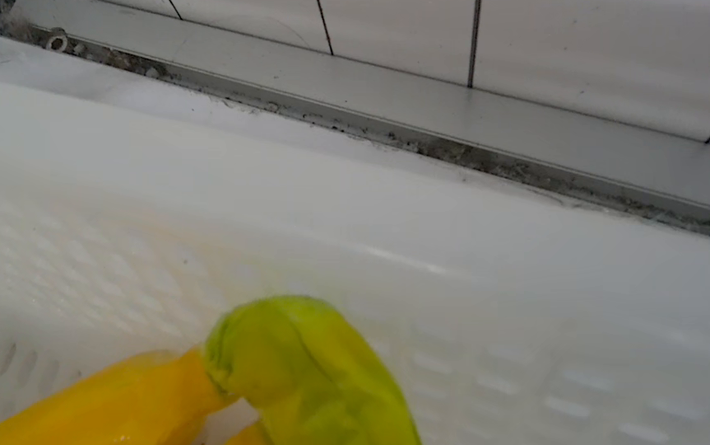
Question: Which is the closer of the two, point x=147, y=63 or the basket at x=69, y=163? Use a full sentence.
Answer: Of point x=147, y=63 and the basket at x=69, y=163, nearest the camera position is the basket at x=69, y=163.

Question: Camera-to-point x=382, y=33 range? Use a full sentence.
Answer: Seen from the camera, point x=382, y=33 lies at a depth of 22.3 cm.

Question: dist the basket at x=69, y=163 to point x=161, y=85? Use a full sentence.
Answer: Point x=161, y=85 lies at a distance from the basket at x=69, y=163 of about 18.6 cm.

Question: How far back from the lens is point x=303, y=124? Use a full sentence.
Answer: Looking through the camera, point x=303, y=124 is about 24.3 cm away.

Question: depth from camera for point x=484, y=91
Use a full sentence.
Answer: Point x=484, y=91 sits 23.4 cm from the camera.

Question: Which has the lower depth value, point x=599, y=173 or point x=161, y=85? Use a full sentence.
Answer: Depth-wise, of point x=599, y=173 and point x=161, y=85, the nearer is point x=599, y=173.

